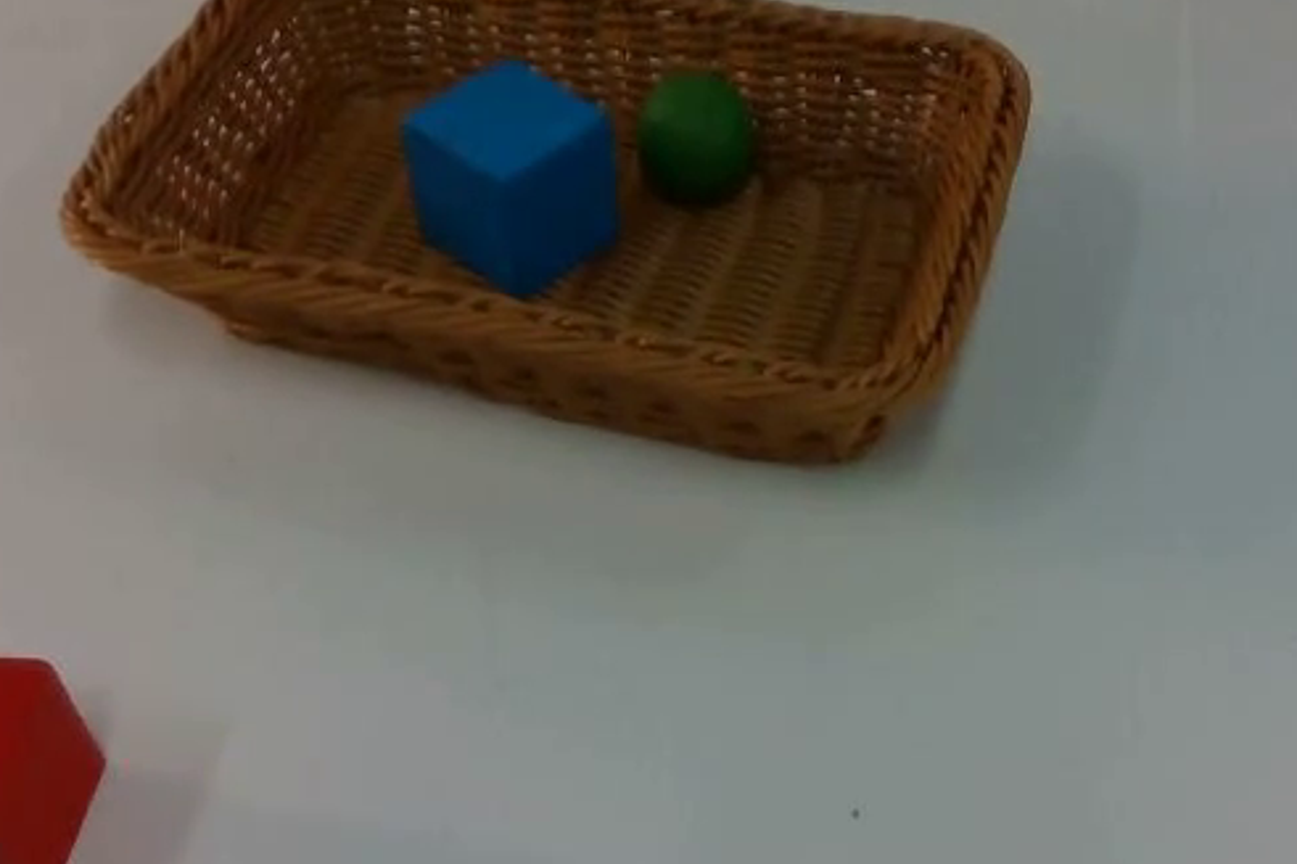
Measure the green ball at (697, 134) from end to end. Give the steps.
True size: about 4.8 cm
Edge pixels: (697, 70), (697, 207)
Size in pixels = 207 - 70 = 137 px
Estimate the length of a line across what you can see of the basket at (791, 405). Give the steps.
True size: about 30.3 cm
Edge pixels: (111, 118), (989, 264)
Size in pixels = sqrt((989 - 111)^2 + (264 - 118)^2) = 890 px
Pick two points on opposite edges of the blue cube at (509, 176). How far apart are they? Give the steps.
True size: about 7.1 cm
Edge pixels: (409, 182), (612, 170)
Size in pixels = sqrt((612 - 409)^2 + (182 - 170)^2) = 203 px
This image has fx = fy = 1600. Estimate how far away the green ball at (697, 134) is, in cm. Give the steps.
Depth = focal length * true size / size in pixels = 1600 * 4.8 / 137 = 56.1 cm
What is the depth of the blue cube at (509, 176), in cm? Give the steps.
Depth = focal length * true size / size in pixels = 1600 * 7.1 / 203 = 56.0 cm
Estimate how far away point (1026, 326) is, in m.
0.579
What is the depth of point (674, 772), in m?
0.452
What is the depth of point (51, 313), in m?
0.579
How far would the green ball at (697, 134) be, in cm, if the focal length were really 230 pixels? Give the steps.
Depth = focal length * true size / size in pixels = 230 * 4.8 / 137 = 8.1 cm
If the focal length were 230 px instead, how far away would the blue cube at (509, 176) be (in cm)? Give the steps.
Depth = focal length * true size / size in pixels = 230 * 7.1 / 203 = 8.0 cm
